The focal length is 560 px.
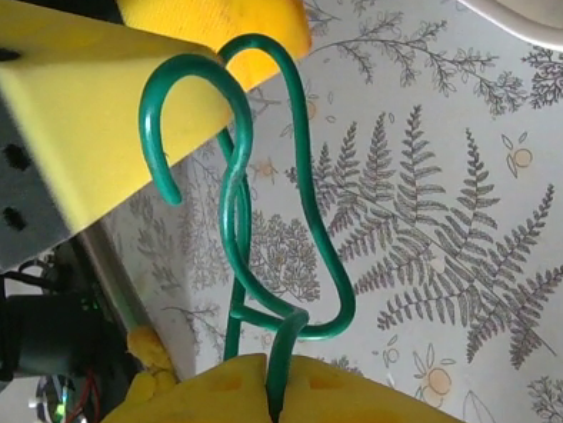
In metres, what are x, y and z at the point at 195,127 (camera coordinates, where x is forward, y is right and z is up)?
(0.107, -0.017, 0.016)

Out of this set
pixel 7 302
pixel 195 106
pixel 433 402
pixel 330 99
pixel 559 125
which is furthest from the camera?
pixel 7 302

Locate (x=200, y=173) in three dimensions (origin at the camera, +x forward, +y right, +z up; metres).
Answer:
(0.377, -0.055, 0.026)

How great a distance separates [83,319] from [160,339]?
0.255 feet

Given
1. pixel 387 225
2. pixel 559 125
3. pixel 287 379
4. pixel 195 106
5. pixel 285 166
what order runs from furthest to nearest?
pixel 285 166
pixel 387 225
pixel 559 125
pixel 195 106
pixel 287 379

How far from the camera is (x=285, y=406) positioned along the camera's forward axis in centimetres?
7.5

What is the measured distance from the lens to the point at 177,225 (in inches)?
15.39

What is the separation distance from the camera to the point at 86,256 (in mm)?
473

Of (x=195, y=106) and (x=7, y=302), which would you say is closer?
(x=195, y=106)

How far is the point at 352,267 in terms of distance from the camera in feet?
0.919

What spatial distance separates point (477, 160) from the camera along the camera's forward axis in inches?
9.38

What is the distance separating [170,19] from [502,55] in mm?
152

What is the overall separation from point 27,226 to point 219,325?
246 millimetres

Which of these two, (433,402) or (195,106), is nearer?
(195,106)

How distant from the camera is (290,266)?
1.018ft

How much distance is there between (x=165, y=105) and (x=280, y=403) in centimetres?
5.6

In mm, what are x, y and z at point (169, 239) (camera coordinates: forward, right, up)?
(397, -80, -19)

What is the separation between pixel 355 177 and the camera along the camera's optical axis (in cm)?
28.4

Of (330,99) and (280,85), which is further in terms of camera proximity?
(280,85)

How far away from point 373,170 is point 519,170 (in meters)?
0.072

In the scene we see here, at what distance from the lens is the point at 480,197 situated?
236mm

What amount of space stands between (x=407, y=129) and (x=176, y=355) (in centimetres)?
21.9

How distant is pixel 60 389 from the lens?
18.47 inches
